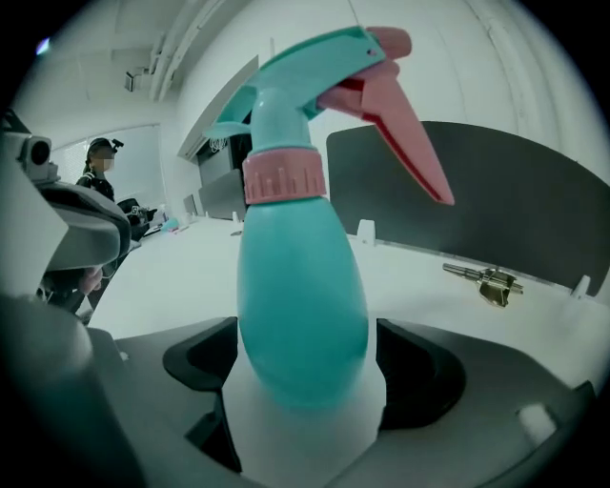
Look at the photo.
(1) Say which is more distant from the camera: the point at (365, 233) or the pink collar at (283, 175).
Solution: the point at (365, 233)
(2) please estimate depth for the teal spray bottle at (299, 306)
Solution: 0.057 meters
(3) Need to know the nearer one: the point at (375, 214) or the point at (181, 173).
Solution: the point at (375, 214)
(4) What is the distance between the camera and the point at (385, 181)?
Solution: 0.243 meters
